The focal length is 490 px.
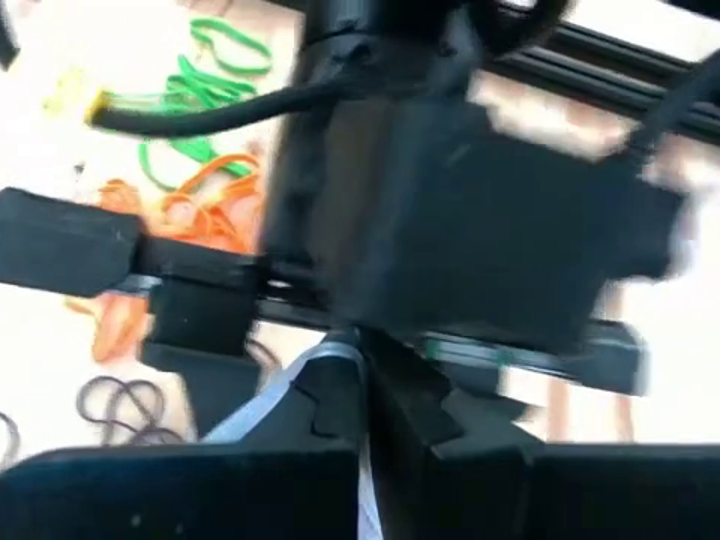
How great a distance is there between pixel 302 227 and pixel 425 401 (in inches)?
2.70

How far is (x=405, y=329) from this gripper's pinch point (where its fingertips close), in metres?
0.029

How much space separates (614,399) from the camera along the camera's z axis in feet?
1.118

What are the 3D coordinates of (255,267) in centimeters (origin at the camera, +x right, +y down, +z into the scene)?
(-2.8, -0.1, 12.8)

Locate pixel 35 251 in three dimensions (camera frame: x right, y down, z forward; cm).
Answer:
(-7.1, -0.4, 10.0)

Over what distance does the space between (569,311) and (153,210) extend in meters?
0.274

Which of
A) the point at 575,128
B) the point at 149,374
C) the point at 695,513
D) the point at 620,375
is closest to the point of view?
the point at 695,513

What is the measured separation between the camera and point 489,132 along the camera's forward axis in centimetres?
7.8

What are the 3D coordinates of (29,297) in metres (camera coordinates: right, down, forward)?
(-0.190, 0.016, 0.264)

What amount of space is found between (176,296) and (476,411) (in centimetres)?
7.9

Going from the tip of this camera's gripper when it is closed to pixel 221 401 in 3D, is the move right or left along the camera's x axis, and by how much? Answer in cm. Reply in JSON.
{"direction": "left", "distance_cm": 3.6}

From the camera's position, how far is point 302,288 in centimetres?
13.8

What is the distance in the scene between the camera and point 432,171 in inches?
3.07

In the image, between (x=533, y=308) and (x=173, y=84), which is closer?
(x=533, y=308)

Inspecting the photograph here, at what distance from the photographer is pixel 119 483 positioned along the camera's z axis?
3.4 cm

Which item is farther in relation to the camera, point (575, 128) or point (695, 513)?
point (575, 128)

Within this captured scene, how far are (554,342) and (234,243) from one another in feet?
0.819

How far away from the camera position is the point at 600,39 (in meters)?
0.482

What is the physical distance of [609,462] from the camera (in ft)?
0.126

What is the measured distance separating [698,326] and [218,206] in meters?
0.361

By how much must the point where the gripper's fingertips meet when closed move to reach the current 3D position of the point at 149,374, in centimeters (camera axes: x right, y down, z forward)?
(-12.0, 4.1, 15.7)

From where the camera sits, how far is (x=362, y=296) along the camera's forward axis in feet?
0.271

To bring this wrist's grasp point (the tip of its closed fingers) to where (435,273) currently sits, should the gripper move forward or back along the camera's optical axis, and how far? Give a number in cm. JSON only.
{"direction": "back", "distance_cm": 2.8}

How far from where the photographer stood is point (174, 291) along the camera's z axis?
0.385 ft

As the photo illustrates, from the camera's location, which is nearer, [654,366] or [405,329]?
[405,329]

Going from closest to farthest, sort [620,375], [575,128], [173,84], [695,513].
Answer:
[695,513], [620,375], [173,84], [575,128]

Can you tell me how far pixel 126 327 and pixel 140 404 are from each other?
0.045 m
